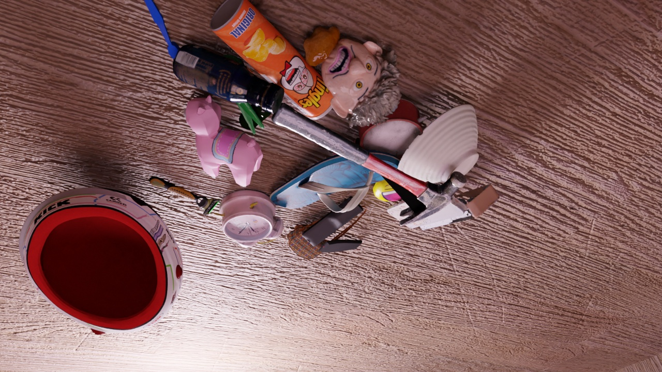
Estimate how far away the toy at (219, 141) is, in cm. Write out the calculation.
Edges: (187, 103), (257, 170)
True span ≈ 16.2 cm
Span in pixels = sqrt((257 - 187)^2 + (170 - 103)^2) = 97 px
Focal length ≈ 470 px
Distance = focal length * true span / span in pixels = 470 * 16.2 / 97 = 78.5 cm
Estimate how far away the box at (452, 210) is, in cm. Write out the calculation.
Edges: (390, 216), (498, 194)
True span ≈ 21.7 cm
Span in pixels = sqrt((498 - 390)^2 + (216 - 194)^2) = 110 px
Distance = focal length * true span / span in pixels = 470 * 21.7 / 110 = 92.7 cm
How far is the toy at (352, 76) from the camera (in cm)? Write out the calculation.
Edges: (351, 39), (351, 126)
True span ≈ 13.1 cm
Span in pixels = 126 - 39 = 87 px
Distance = focal length * true span / span in pixels = 470 * 13.1 / 87 = 70.8 cm
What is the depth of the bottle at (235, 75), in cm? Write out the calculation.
Edges: (174, 57), (281, 103)
True span ≈ 16.6 cm
Span in pixels = sqrt((281 - 174)^2 + (103 - 57)^2) = 116 px
Distance = focal length * true span / span in pixels = 470 * 16.6 / 116 = 67.3 cm
